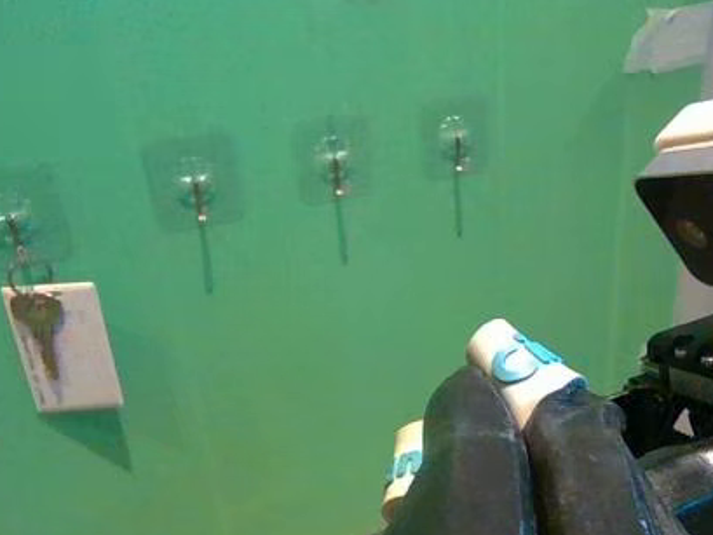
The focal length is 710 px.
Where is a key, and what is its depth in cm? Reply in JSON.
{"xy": [37, 309], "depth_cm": 39.8}
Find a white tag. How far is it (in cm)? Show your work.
Position in the image: (88, 386)
Endpoints: (20, 356), (106, 335)
Span in the image = sqrt((106 - 20)**2 + (356 - 335)**2) = 89 px
Actual span ~ 4.9 cm
Depth = focal length * actual span / span in the image = 710 * 4.9 / 89 = 39.1 cm
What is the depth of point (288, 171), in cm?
45.6
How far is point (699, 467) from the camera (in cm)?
15.3
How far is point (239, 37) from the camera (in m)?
0.41
